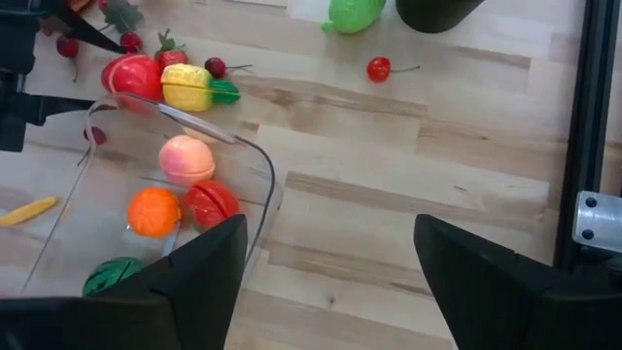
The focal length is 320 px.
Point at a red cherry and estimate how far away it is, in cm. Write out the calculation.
Pixel: (379, 66)
Opposite edges: (378, 57), (378, 82)
Apparent size = 82 − 57 = 25 px
Actual size ≈ 2.5 cm
Distance = focal length × actual size ÷ apparent size = 320 × 2.5 ÷ 25 = 32.0 cm
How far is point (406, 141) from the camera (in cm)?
33.9
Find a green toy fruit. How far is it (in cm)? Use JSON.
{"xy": [120, 267], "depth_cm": 29.0}
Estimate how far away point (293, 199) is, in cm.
34.0
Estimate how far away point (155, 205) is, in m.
0.314
